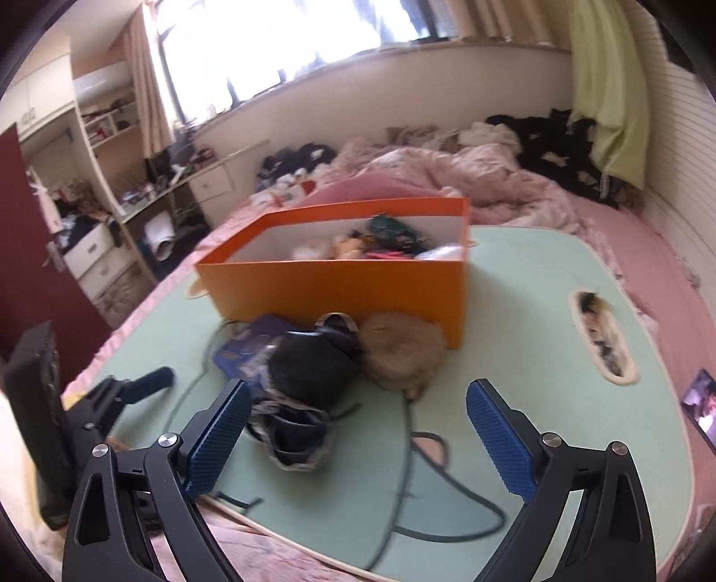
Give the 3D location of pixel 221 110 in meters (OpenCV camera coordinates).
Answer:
(-0.969, -1.372, 1.414)

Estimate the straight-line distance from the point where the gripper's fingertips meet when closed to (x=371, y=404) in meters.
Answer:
0.041

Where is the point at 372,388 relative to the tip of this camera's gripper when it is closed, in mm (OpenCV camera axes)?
(8, 17, 40)

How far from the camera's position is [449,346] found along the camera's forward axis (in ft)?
0.590

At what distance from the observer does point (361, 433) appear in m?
0.146

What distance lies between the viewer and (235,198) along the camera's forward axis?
134.5cm

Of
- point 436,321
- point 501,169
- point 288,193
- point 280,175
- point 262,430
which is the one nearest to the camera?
point 262,430

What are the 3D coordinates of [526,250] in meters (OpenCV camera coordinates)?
(0.184, -0.059, 0.258)

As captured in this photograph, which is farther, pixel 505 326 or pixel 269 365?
pixel 505 326

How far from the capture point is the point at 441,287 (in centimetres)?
15.2

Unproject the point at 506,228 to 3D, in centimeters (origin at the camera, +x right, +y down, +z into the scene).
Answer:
(18.9, -9.7, 30.6)

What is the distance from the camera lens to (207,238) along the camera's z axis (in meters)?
1.121

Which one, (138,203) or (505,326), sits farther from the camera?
(138,203)

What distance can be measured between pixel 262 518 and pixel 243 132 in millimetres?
1949

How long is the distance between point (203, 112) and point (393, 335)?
2281 mm

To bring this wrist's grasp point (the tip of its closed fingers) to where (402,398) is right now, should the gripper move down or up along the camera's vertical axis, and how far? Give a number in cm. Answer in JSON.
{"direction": "down", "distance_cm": 2.1}

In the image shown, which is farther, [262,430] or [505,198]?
[505,198]

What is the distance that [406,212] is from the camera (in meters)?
0.256

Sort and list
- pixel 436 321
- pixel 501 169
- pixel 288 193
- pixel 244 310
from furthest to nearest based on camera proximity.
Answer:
1. pixel 288 193
2. pixel 501 169
3. pixel 244 310
4. pixel 436 321

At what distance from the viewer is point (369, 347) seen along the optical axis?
0.538ft

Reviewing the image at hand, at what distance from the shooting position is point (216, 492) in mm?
121

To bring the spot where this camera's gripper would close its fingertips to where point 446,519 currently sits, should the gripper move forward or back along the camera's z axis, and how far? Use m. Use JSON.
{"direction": "back", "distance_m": 0.034}

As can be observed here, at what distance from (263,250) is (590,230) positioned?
70.9cm

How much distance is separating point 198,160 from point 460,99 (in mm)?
1729

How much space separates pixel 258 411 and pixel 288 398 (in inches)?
0.83

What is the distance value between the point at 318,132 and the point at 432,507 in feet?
5.328

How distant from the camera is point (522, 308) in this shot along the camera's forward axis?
0.194 m
